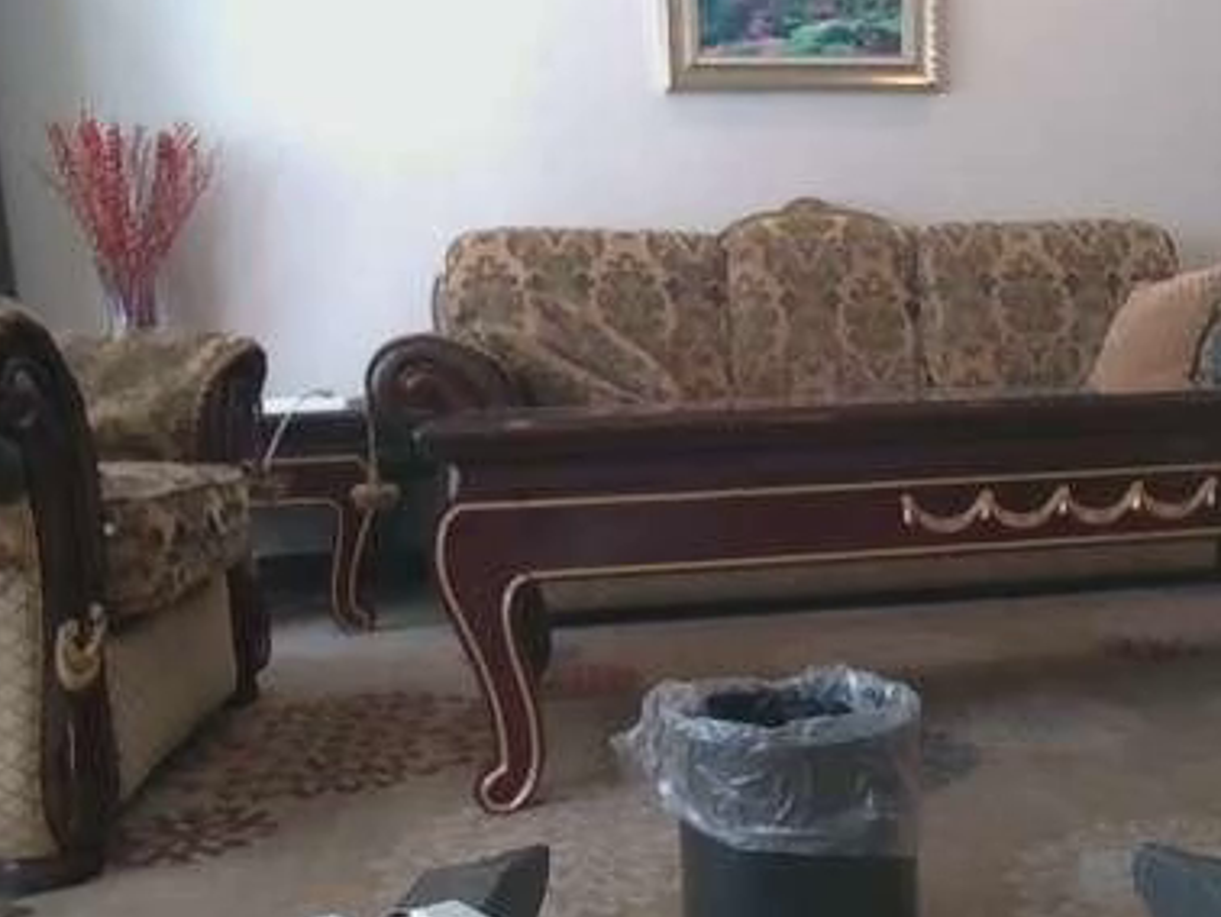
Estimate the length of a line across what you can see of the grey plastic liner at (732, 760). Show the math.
True span ≈ 25.7 cm
Endpoints: (631, 760), (918, 760)
Span in the image = 918 - 631 = 287 px
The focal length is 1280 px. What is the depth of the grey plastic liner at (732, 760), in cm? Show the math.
Depth = focal length * true span / span in the image = 1280 * 25.7 / 287 = 114.6 cm
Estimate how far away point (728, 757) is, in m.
1.068
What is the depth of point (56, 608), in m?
1.448
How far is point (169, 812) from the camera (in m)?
1.735
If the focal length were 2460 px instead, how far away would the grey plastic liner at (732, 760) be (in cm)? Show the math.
Depth = focal length * true span / span in the image = 2460 * 25.7 / 287 = 220.3 cm
